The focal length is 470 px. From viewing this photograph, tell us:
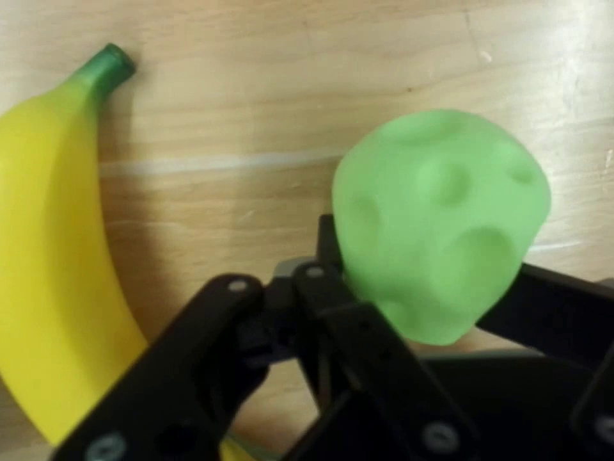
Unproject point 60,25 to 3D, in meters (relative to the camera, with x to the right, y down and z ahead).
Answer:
(-0.076, -0.063, 0.151)

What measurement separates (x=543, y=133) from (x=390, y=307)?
0.094m

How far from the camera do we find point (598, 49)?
16.1 cm

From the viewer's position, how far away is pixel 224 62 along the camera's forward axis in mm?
156

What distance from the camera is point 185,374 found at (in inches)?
3.46

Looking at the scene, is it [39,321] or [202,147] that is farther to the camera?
[202,147]

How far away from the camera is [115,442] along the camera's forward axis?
7.4 centimetres

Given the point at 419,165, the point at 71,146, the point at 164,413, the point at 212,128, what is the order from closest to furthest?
the point at 164,413 → the point at 419,165 → the point at 71,146 → the point at 212,128

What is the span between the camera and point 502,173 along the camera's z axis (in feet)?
0.380

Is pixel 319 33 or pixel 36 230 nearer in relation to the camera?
pixel 36 230

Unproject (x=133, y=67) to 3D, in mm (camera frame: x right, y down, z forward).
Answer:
(-54, -51, 150)

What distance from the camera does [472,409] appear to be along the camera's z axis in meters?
0.077

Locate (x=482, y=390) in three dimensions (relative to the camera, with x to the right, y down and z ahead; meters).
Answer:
(0.031, 0.029, 0.082)

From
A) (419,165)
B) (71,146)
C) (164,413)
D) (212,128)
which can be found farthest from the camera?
(212,128)

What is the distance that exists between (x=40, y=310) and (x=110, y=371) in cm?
2.6

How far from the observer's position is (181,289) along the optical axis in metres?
0.172

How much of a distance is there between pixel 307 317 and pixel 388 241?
3.0cm

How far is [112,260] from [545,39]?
0.169m

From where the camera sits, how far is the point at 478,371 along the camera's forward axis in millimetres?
86

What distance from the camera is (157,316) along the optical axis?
17.4 centimetres

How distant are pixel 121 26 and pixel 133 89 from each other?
19mm

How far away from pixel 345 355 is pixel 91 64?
4.61 inches

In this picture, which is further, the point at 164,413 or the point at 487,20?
the point at 487,20
